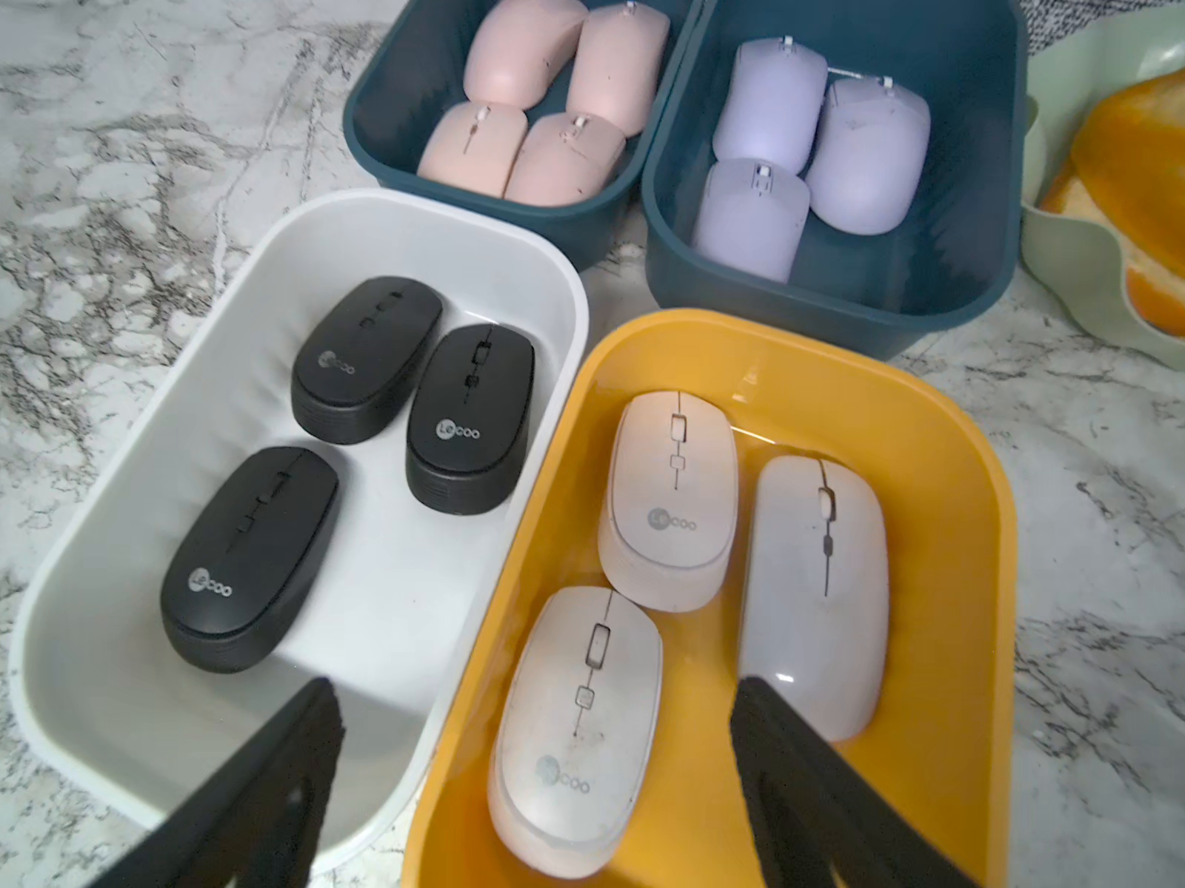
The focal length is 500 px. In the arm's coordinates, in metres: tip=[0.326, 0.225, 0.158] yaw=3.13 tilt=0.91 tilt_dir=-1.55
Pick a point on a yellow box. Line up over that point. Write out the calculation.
Yellow box: at (963, 475)
Going straight down, the gripper lands at: (557, 701)
Offset right in the picture ≈ 0.158 m
Offset up in the picture ≈ 0.074 m
Picture right, in the arm's axes = (cos(yaw), sin(yaw)) = (cos(3.13), sin(3.13)) = (-1.000, 0.012)
Picture up, in the arm's axes = (-sin(yaw), cos(yaw)) = (-0.012, -1.000)
Move = offset right * picture right + offset up * picture up = 0.158 * (-1.000, 0.012) + 0.074 * (-0.012, -1.000) = (-0.159, -0.072) m
Target = tip + move = (0.326, 0.225) + (-0.159, -0.072) = (0.167, 0.153) m
Length of the move = sqrt((-0.159)^2 + (-0.072)^2) = 0.175 m
Already lined up (within 0.02 m)? 0.175 >= 0.02, so no
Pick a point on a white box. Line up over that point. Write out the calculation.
White box: at (78, 538)
Going straight down, the gripper lands at: (557, 701)
Offset right in the picture ≈ -0.184 m
Offset up in the picture ≈ 0.052 m
Picture right, in the arm's axes = (cos(yaw), sin(yaw)) = (cos(3.13), sin(3.13)) = (-1.000, 0.012)
Picture up, in the arm's axes = (-sin(yaw), cos(yaw)) = (-0.012, -1.000)
Move = offset right * picture right + offset up * picture up = -0.184 * (-1.000, 0.012) + 0.052 * (-0.012, -1.000) = (0.183, -0.054) m
Target = tip + move = (0.326, 0.225) + (0.183, -0.054) = (0.509, 0.171) m
Length of the move = sqrt(0.183^2 + (-0.054)^2) = 0.191 m
Already lined up (within 0.02 m)? 0.191 >= 0.02, so no
